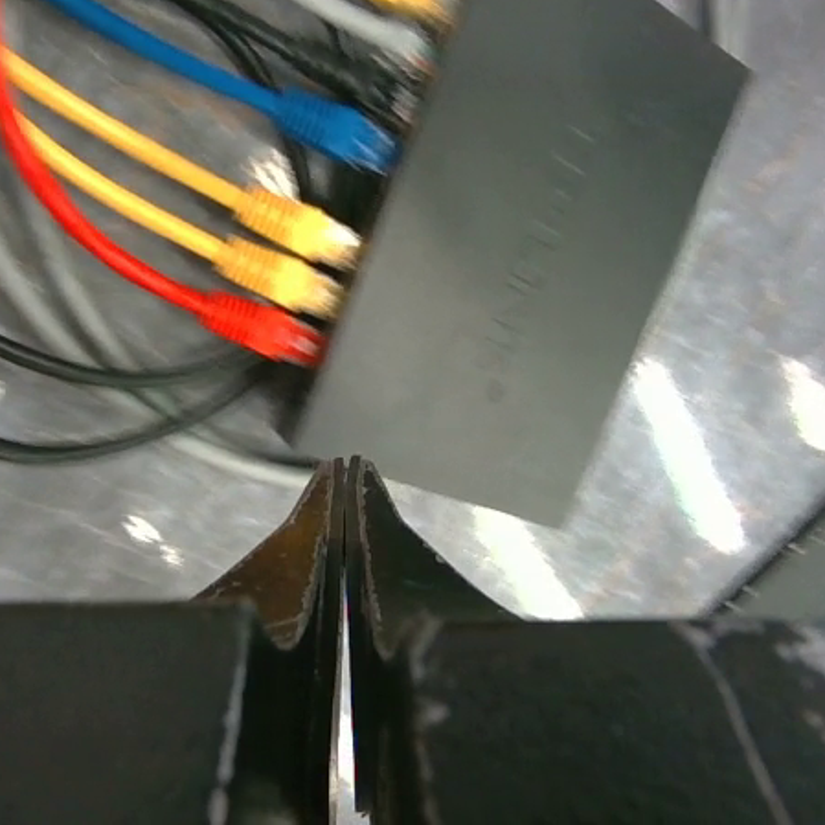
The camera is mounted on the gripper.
Input: distance camera the yellow plug at (272, 274)
Output: About 0.196 m.
Input: Not the length, the width: how wide is the yellow plug at (272, 274)?
Output: About 0.013 m.
Input: longest dimension the yellow plug at (272, 274)
Output: About 0.035 m.
